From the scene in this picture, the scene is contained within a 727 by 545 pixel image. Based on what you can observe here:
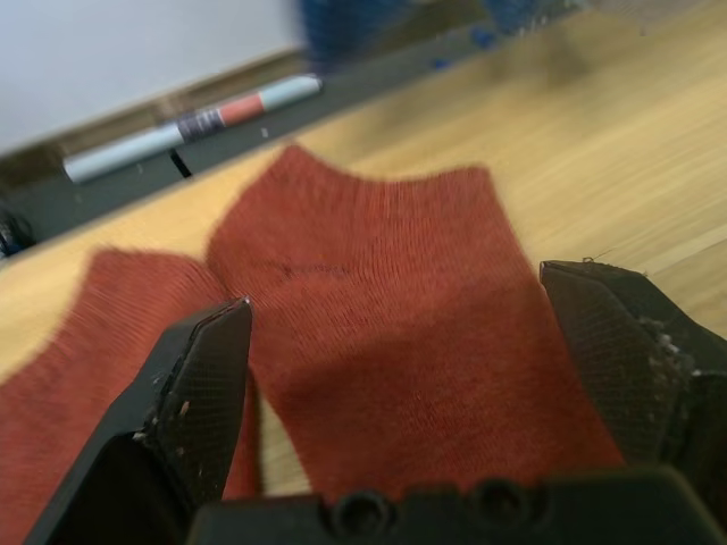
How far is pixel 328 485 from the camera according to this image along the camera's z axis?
0.113 metres

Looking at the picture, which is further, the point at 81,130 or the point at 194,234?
the point at 81,130

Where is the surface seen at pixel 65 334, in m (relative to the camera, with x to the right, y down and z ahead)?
(-0.094, 0.020, 0.140)

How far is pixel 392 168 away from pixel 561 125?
6.7 centimetres

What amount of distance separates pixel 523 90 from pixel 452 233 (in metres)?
0.077

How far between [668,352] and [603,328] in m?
0.016

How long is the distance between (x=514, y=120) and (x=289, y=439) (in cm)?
13.7

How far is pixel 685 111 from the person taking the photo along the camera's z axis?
0.543ft

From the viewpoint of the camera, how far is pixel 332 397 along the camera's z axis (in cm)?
11.8

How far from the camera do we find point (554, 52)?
0.608 ft

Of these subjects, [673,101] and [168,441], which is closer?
[168,441]

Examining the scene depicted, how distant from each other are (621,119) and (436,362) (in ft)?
0.400

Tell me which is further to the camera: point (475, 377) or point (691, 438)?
point (475, 377)

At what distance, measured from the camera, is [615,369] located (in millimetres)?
77

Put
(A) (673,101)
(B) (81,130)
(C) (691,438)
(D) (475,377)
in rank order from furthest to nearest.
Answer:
(B) (81,130) → (A) (673,101) → (D) (475,377) → (C) (691,438)

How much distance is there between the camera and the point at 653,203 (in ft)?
0.492

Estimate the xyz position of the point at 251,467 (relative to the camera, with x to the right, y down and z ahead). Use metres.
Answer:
(-0.030, 0.052, 0.119)

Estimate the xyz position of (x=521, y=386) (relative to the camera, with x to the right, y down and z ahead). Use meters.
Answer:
(0.040, 0.029, 0.116)

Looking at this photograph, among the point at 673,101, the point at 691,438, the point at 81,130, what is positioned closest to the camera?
the point at 691,438

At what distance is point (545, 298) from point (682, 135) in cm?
8.9

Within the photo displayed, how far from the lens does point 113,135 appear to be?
3.124 feet

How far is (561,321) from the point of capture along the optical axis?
10.1 cm

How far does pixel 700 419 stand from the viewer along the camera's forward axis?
6.1cm
